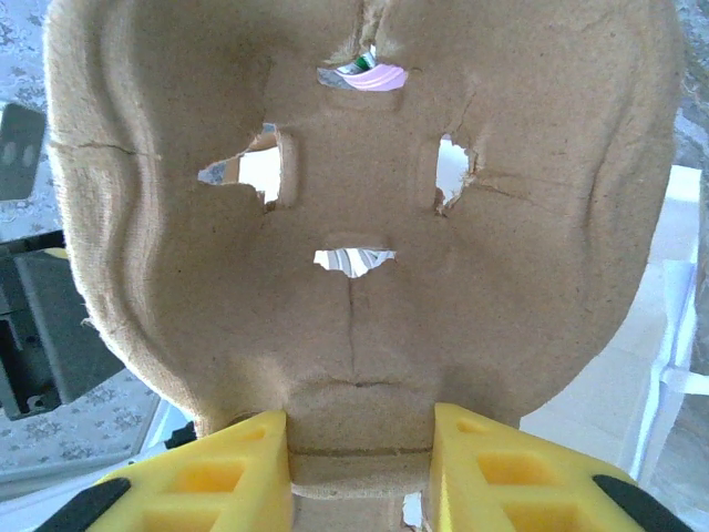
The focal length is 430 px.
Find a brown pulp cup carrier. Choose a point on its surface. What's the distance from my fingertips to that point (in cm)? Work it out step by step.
Where the fingertips would meet: pixel (360, 430), depth ~ 9.3 cm
Brown pulp cup carrier: pixel (355, 200), depth ~ 11.0 cm
Forward = object depth - fingertip depth = 11.0 - 9.3 = 1.7 cm
Right of the fingertips ~ -0.1 cm
Down from the fingertips ~ -5.2 cm
Straight-line distance = sqrt(forward**2 + right**2 + down**2) = sqrt(1.7**2 + (-0.1)**2 + (-5.2)**2) = 5.5 cm
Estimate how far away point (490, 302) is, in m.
0.10
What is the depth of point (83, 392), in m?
0.17
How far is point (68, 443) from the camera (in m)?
0.70
